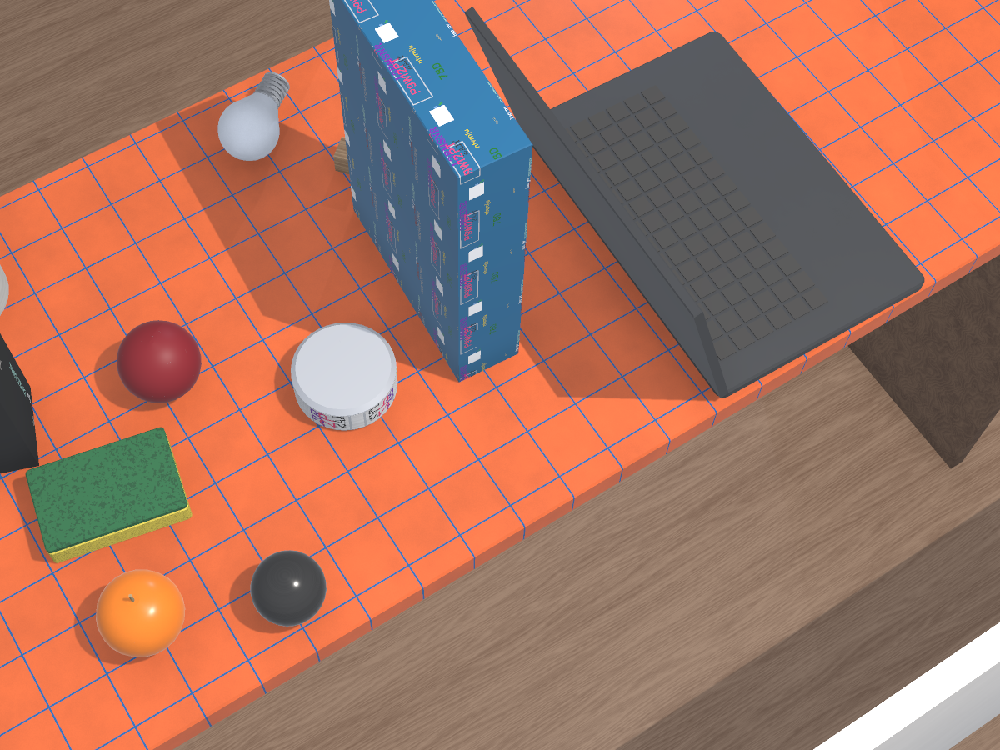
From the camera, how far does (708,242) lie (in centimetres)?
131.3

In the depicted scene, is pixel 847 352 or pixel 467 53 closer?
pixel 467 53

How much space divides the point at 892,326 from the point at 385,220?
0.954 meters

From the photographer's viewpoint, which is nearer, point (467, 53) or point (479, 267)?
point (467, 53)

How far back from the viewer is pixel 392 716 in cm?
186.0

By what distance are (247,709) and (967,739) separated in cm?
88.0

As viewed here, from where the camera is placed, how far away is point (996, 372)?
5.967 ft

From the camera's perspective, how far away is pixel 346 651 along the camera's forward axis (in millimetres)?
1895

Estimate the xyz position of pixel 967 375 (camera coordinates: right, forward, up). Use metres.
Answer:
(0.576, 1.878, -0.001)

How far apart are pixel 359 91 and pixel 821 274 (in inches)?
17.09

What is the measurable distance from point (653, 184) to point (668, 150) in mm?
40

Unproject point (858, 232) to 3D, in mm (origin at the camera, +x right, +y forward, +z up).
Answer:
(311, 1321, 123)

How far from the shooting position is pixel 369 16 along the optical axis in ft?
3.461

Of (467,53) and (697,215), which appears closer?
(467,53)

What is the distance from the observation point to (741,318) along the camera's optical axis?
128.0cm

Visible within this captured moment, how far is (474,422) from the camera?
4.080ft

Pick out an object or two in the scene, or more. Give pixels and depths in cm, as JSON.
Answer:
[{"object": "laptop", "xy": [714, 207], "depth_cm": 132.9}, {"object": "ball", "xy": [158, 362], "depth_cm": 119.3}]

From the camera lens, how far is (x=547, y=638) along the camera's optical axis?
6.260 feet
